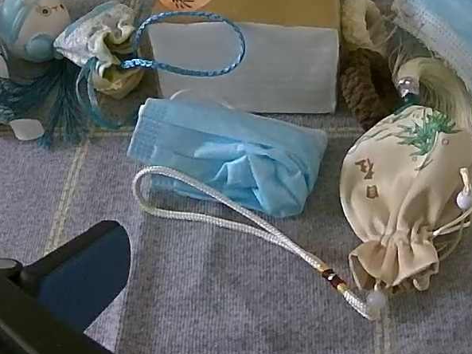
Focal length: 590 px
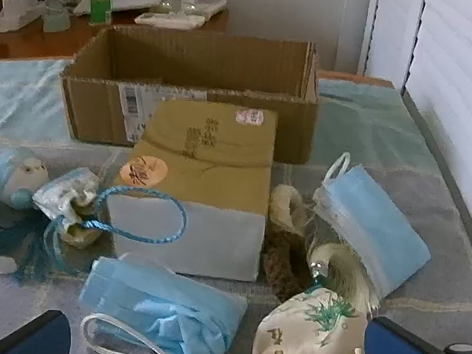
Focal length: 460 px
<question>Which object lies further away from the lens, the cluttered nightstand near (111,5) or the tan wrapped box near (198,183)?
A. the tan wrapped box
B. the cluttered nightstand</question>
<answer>B</answer>
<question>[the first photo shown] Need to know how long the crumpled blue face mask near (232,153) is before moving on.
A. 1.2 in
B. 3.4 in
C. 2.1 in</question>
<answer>B</answer>
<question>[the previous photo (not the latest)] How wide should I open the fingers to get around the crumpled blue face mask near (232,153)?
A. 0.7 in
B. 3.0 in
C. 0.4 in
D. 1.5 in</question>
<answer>D</answer>
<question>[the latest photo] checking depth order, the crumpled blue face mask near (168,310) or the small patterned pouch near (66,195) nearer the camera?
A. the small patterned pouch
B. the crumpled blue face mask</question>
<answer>B</answer>
